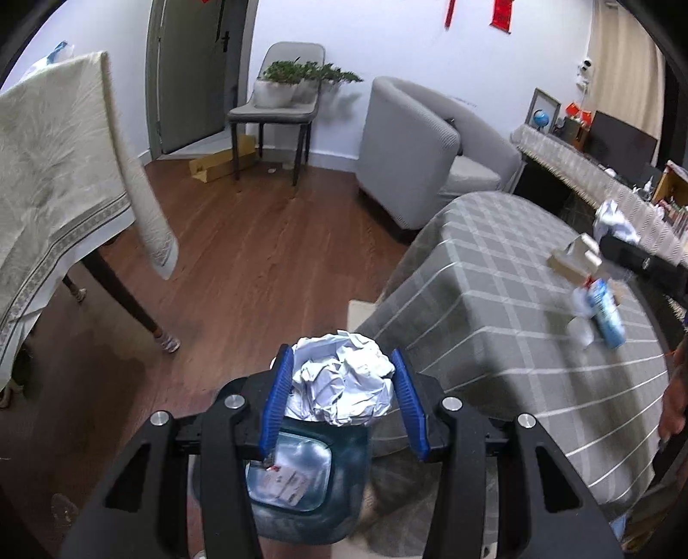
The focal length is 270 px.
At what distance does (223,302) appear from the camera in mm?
768

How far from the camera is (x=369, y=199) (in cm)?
137.4

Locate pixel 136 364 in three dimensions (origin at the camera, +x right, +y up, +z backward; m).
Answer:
(-0.585, -0.228, -0.556)

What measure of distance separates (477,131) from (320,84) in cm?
88.6

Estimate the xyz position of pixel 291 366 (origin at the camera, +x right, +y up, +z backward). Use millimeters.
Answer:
(-22, -35, -108)

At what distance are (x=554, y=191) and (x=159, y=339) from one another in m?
2.12

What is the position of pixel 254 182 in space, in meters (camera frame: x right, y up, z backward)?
(-0.492, 0.574, -1.350)

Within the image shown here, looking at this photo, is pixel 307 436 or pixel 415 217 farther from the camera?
pixel 415 217

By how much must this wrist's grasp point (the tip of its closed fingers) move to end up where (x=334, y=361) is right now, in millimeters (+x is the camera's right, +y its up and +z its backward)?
(-3, 1, 16)

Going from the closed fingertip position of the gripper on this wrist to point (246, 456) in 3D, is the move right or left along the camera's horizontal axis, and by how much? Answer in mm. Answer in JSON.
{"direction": "left", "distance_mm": 27}

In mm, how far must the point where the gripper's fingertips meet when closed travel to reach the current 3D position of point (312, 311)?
681

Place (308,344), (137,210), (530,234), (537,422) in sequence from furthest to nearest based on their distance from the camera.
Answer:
(137,210), (530,234), (308,344), (537,422)

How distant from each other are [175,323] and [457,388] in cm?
78.1

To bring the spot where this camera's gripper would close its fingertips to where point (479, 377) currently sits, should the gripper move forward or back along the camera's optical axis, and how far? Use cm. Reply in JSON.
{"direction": "forward", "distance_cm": 2.5}

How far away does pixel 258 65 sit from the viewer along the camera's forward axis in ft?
3.66

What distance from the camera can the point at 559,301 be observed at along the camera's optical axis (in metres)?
0.20

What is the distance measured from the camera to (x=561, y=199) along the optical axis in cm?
124.7

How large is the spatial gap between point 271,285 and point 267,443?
814 mm

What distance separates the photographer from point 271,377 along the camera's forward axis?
0.294 feet

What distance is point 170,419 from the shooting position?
0.06m

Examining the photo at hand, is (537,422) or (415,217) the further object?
(415,217)

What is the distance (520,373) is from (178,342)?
0.77 m

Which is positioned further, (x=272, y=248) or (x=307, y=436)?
(x=272, y=248)

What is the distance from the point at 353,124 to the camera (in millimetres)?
1400

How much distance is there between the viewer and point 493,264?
0.707ft

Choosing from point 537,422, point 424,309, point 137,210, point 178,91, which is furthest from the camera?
point 178,91

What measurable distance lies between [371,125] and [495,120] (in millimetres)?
937
